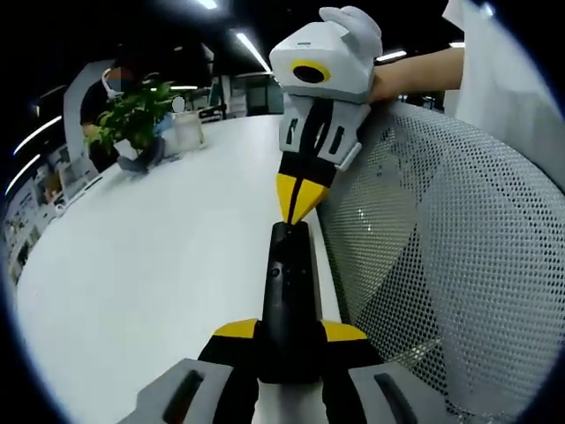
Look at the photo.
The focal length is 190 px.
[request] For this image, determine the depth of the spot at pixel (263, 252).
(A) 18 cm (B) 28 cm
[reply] A
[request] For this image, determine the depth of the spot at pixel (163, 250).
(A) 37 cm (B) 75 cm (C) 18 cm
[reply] C
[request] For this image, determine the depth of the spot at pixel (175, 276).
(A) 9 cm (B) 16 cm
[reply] B
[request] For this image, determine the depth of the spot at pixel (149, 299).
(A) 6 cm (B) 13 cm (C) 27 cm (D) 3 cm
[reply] B
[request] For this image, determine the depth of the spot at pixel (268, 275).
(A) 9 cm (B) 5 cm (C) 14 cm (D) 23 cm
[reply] C
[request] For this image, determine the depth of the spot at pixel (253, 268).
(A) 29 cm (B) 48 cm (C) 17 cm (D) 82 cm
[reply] C
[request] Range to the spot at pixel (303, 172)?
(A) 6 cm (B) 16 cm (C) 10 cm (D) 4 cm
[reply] B
